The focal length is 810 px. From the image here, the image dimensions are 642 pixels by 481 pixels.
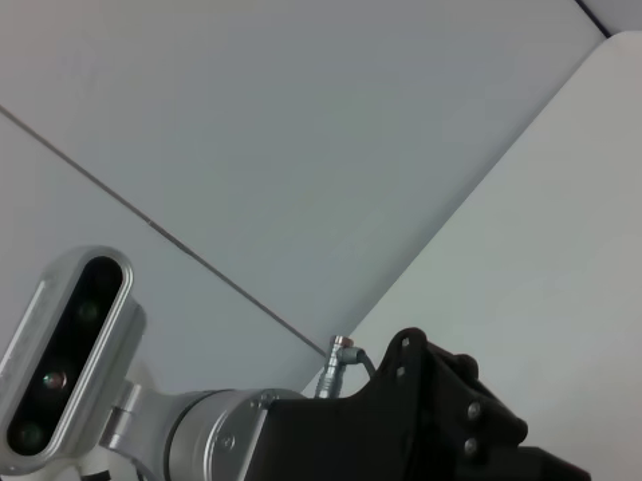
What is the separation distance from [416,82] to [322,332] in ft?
0.82

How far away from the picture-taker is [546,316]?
0.57 metres

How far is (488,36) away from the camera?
739mm

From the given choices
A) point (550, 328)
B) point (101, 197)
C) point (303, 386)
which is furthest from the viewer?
point (303, 386)

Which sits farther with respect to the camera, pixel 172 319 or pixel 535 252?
pixel 172 319

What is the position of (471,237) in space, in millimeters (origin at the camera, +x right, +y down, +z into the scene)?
(133, -2, 718)

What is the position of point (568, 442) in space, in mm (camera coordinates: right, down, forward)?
(146, 120, 481)

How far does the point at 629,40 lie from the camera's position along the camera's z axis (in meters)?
0.72

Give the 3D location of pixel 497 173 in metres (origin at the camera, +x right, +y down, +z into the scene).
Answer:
(0.163, -0.062, 0.749)

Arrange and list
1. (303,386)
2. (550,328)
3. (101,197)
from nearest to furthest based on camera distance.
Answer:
(550,328) < (101,197) < (303,386)

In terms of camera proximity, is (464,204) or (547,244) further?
(464,204)

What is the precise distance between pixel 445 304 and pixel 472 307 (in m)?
0.04

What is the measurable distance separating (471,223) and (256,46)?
0.806 feet

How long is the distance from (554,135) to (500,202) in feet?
0.24

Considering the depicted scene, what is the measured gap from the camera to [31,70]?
0.64 m

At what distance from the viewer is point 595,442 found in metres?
0.46

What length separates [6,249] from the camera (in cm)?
67.3

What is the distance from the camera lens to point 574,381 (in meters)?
0.51

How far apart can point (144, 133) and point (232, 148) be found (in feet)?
0.25

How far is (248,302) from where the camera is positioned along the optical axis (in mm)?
746

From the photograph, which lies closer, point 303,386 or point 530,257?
point 530,257

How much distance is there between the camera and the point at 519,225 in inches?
26.28

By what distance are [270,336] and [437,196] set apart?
207mm
